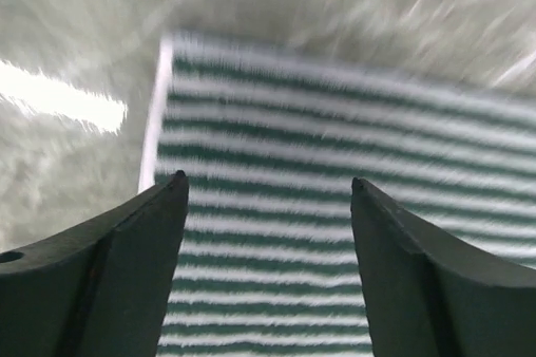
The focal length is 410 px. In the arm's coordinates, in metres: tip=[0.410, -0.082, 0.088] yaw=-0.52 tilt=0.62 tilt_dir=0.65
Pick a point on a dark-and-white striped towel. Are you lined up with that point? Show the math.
Dark-and-white striped towel: at (270, 129)
Where the gripper would land if it went straight down: (237, 127)
Gap right in the picture: about 0.017 m
Gap up in the picture: about -0.002 m
Picture right, in the arm's axes = (cos(yaw), sin(yaw)) = (cos(-0.52), sin(-0.52)) = (0.868, -0.497)
Picture up, in the arm's axes = (-sin(yaw), cos(yaw)) = (0.497, 0.868)
Move = gap right * picture right + gap up * picture up = 0.017 * (0.868, -0.497) + (-0.002) * (0.497, 0.868) = (0.014, -0.010) m
Goal = tip + move = (0.410, -0.082) + (0.014, -0.010) = (0.424, -0.092) m
Distance to move = sqrt(0.014^2 + (-0.010)^2) = 0.017 m
Lined up (within 0.02 m)? 0.017 < 0.02, so yes
